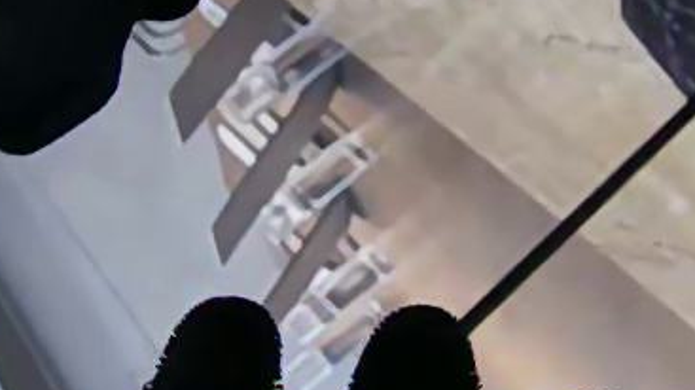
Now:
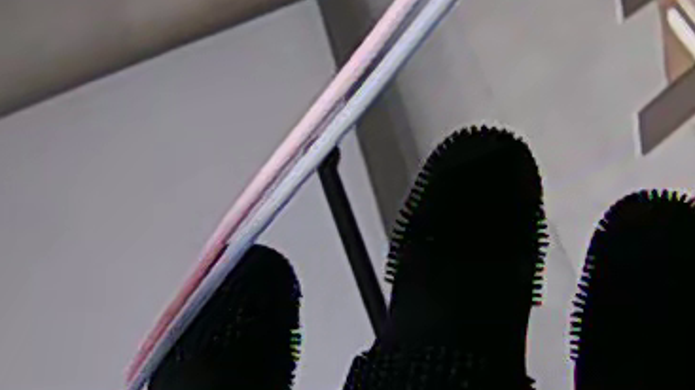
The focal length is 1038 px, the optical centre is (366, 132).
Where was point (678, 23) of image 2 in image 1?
[228, 137]
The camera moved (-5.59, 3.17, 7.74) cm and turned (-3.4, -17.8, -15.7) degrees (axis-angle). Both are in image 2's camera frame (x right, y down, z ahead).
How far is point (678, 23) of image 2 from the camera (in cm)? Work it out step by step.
Match in image 1: (228, 137)
Lens distortion: small
With the camera's turn undone = (228, 137) rotated by (3.4, 17.8, 15.7) degrees = (562, 82)
Disparity in x = 562 − 678 = -116 px
Pixels from centre = 562 − 366 = 196 px
Depth = (focal length × move right − pixels from centre × move ahead) / disparity = (1038 × (-5.59) − 196 × 7.74) / (-116) = (-5802.42 − 1517.04) / (-116) = -7319.46 / (-116) = 63.1 cm
